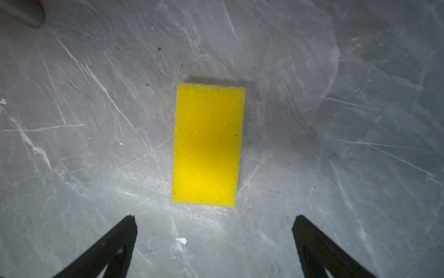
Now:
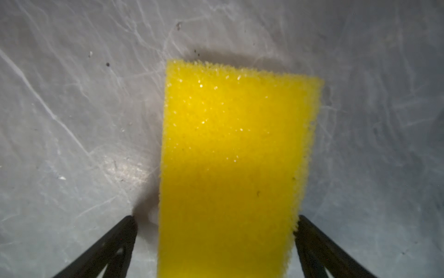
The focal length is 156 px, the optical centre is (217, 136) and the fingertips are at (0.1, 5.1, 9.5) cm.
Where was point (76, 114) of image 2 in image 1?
[130, 109]
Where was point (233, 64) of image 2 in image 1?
[206, 83]
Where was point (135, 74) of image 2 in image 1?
[160, 88]
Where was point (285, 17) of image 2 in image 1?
[234, 59]
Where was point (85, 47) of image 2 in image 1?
[137, 77]
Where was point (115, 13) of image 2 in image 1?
[152, 60]
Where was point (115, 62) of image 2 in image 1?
[151, 83]
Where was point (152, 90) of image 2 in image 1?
[169, 96]
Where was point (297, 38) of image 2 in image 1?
[240, 68]
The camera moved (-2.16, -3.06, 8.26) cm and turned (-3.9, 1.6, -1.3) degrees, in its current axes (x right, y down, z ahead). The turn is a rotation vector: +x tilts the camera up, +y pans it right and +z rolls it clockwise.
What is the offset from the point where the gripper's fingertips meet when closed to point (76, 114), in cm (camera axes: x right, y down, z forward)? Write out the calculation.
Match in image 1: (130, 109)
Lens distortion: small
Without the rotation = (130, 109) rotated by (3.9, -1.6, 1.3) degrees = (124, 95)
Parallax in x = 124 - 76 = 48 px
Pixels from centre = 124 - 217 = -93 px
Depth = (focal length × move right - pixels from centre × move ahead) / parallax = (156 × (-2.16) - (-93) × 8.26) / 48 = (-336.96 - (-768.18)) / 48 = 431.22 / 48 = 9.0 cm
Right of the camera = (x - centre x) × depth / focal length = (76 - 217) × 9.0 / 156 = -8.1 cm
Down from the camera = (y - centre y) × depth / focal length = (114 - 136) × 9.0 / 156 = -1.3 cm
From the fingertips = (right, down, depth) - fingertips = (-8.1, -1.3, 9.0) - (0.1, 5.1, 9.5) = (-8.2, -6.4, -0.5) cm
Between the fingers? no
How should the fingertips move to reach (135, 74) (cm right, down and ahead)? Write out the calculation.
Match in image 1: (160, 88)
Lens distortion: small
Without the rotation = (160, 88) rotated by (3.9, -1.6, 1.3) degrees = (155, 74)
Parallax in x = 155 - 135 = 20 px
Pixels from centre = 155 - 217 = -62 px
Depth = (focal length × move right - pixels from centre × move ahead) / parallax = (156 × (-2.16) - (-62) × 8.26) / 20 = (-336.96 - (-512.12)) / 20 = 175.16 / 20 = 8.8 cm
Right of the camera ≈ -4.6 cm
Down from the camera ≈ -3.3 cm
From the fingertips = (right, down, depth) - fingertips = (-4.6, -3.3, 8.8) - (0.1, 5.1, 9.5) = (-4.7, -8.4, -0.7) cm
Between the fingers? no
